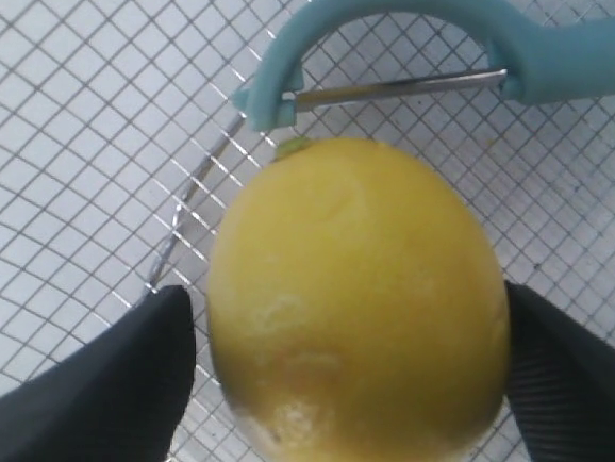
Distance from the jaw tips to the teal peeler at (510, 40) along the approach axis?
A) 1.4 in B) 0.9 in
B)
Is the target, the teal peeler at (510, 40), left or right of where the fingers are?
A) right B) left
A)
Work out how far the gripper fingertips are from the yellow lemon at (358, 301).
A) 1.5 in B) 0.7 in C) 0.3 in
A)
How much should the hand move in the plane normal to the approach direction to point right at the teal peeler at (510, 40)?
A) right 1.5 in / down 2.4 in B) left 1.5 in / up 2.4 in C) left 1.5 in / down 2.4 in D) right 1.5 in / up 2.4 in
D)
